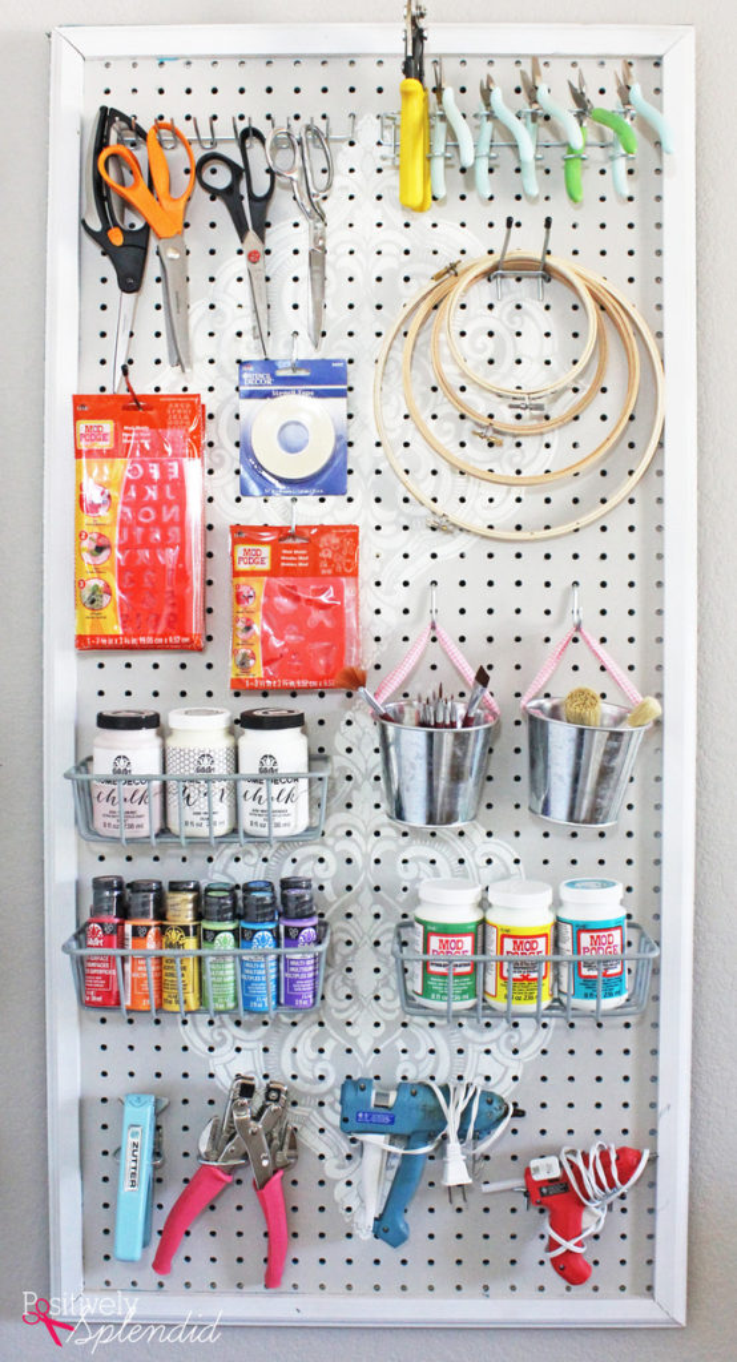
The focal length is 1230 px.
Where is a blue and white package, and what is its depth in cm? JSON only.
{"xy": [293, 428], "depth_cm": 114.5}
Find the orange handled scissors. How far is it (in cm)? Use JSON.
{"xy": [160, 225], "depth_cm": 113.3}
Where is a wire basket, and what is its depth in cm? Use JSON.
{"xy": [534, 966], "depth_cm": 109.3}
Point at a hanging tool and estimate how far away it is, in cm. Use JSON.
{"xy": [115, 230], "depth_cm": 114.1}
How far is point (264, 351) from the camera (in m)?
1.148
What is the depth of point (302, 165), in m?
1.123
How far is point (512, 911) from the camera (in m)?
1.103
